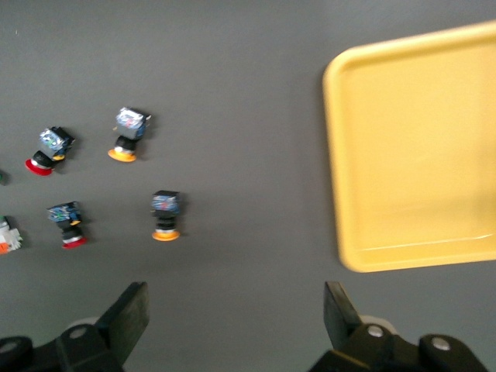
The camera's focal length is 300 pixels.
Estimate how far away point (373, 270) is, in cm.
48.2
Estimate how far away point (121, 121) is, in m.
0.446
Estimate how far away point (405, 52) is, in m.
0.387
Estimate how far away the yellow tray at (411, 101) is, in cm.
44.2
